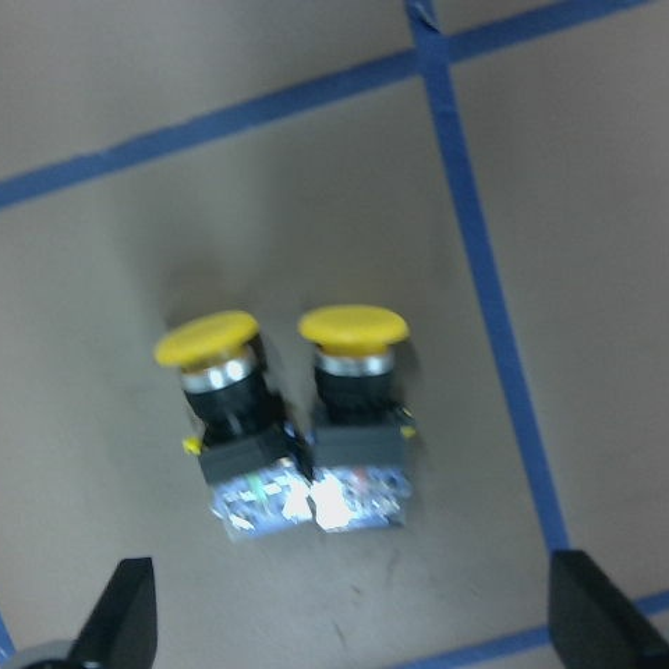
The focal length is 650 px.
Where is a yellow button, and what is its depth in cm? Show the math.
Pixel: (353, 331)
Edge pixels: (300, 331), (407, 331)
Span in pixels = 407 - 300 = 107 px
Real span ~ 3.8 cm
Depth = focal length * real span / span in pixels = 650 * 3.8 / 107 = 23.1 cm
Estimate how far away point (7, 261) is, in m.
0.25
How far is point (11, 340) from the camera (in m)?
0.26
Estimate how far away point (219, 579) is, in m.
0.28
